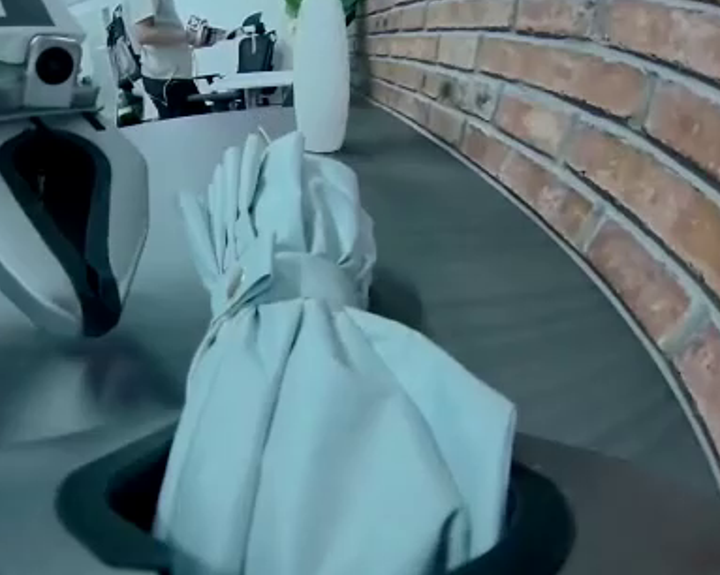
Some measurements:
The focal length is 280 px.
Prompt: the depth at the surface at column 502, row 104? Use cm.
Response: 31.3 cm

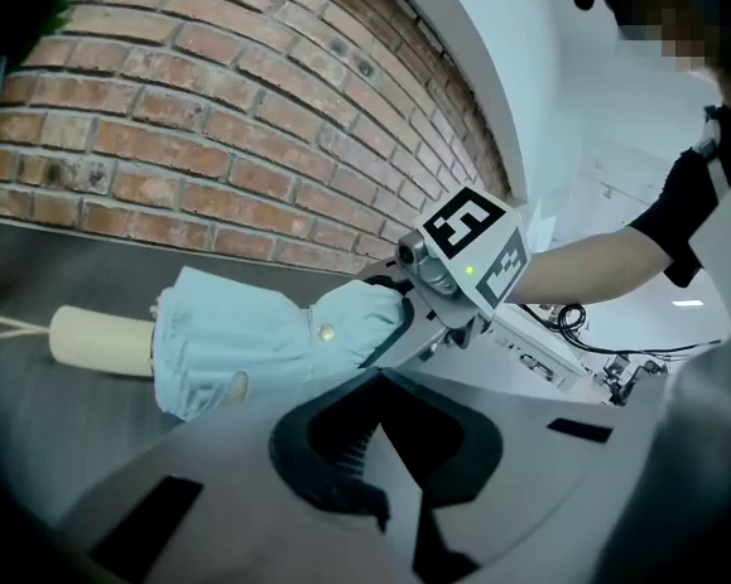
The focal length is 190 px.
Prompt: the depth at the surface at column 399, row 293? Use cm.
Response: 17.5 cm

